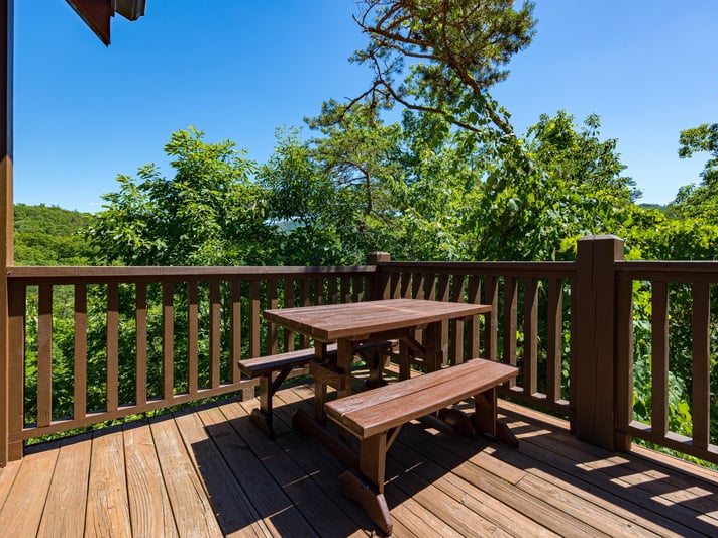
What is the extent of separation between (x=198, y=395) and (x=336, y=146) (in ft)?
16.5

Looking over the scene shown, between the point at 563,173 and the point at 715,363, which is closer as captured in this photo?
the point at 563,173

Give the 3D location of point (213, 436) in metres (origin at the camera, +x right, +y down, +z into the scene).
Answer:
(-0.87, 1.01, 2.05)

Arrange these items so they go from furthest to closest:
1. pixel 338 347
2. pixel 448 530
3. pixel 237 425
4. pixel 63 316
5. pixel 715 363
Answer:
pixel 63 316 → pixel 715 363 → pixel 237 425 → pixel 338 347 → pixel 448 530

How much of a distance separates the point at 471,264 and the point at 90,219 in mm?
7110

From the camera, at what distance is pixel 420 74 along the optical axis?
662 centimetres

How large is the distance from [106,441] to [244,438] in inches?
31.1

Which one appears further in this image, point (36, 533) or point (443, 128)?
point (443, 128)

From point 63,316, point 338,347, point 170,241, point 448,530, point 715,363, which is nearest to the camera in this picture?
point 448,530

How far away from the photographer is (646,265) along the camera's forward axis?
163 cm

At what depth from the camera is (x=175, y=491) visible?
154 centimetres

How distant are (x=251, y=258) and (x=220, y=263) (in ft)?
1.65

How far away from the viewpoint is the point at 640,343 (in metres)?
2.47

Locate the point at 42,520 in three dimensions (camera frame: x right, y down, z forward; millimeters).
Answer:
(-1234, 984, 1353)

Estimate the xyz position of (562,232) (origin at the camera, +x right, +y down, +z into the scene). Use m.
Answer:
(1.83, -0.33, 2.92)

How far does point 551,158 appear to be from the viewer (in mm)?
4138

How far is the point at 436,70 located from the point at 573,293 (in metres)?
5.86

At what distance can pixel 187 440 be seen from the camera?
78.7 inches

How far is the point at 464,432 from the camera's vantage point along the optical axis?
1969 mm

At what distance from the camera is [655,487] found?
1.47 metres

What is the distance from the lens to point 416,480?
61.6 inches

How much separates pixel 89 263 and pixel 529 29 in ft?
31.5

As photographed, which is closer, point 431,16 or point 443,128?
point 443,128
